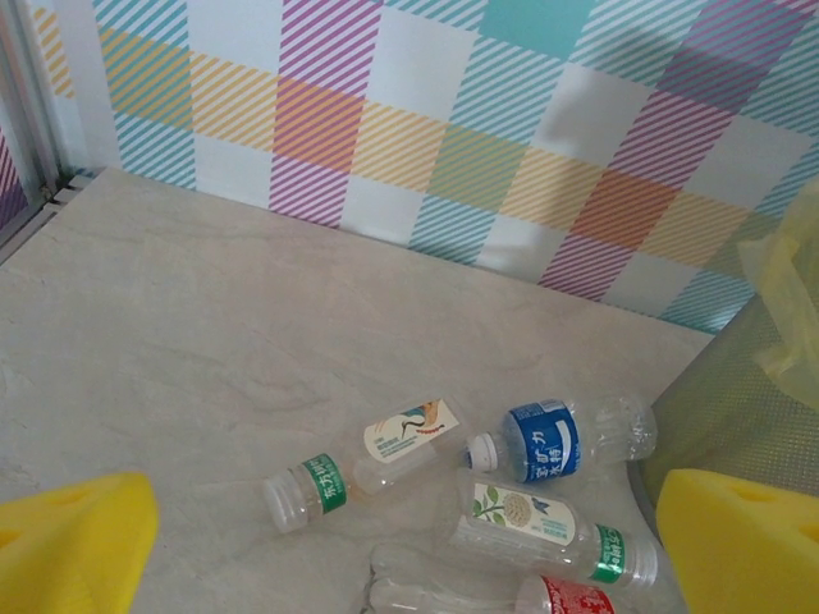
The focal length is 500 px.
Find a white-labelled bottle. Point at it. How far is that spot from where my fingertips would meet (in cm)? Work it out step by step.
Where the fingertips would meet: pixel (406, 498), depth ≈ 9.3 cm
White-labelled bottle: pixel (507, 525), depth ≈ 35.1 cm
Forward = object depth - fingertip depth = 35.1 - 9.3 = 25.8 cm
Right of the fingertips ≈ 7.3 cm
Down from the fingertips ≈ 11.7 cm
Distance = √(forward² + right² + down²) = √(25.8² + 7.3² + 11.7²) = 29.3 cm
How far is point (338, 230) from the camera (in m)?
0.611
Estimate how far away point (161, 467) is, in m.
0.376
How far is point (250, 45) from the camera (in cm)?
47.6
